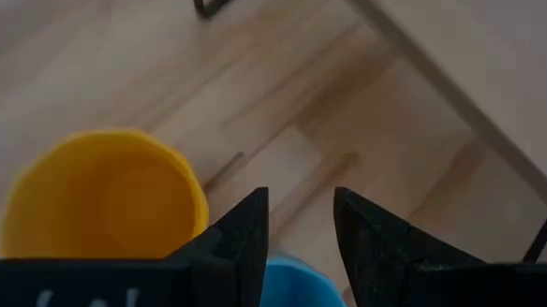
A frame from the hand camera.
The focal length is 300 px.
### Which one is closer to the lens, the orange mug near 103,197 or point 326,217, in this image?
the orange mug near 103,197

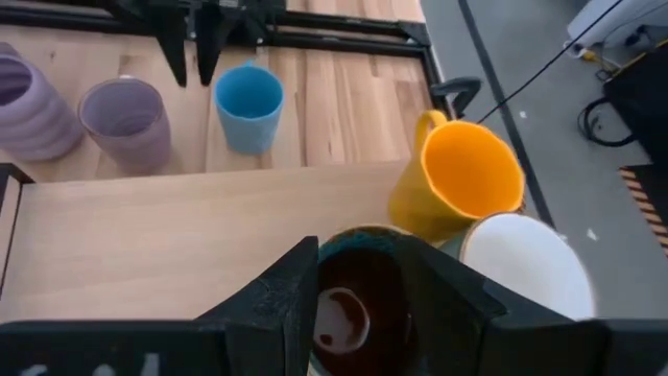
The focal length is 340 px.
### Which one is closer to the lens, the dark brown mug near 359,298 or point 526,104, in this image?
the dark brown mug near 359,298

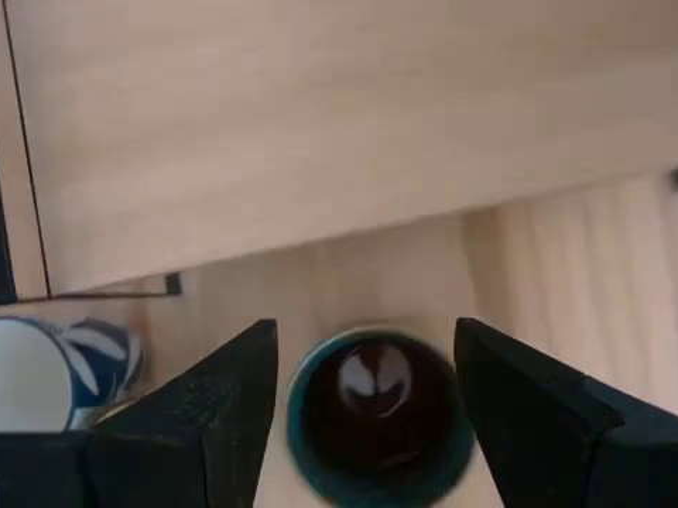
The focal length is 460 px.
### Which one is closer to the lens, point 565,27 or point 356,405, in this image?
point 565,27

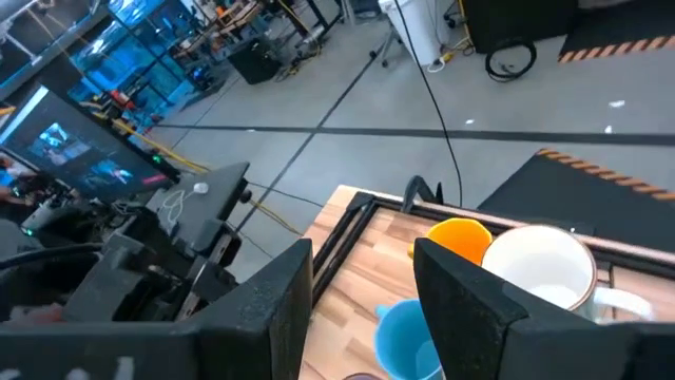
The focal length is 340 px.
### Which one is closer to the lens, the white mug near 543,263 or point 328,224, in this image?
the white mug near 543,263

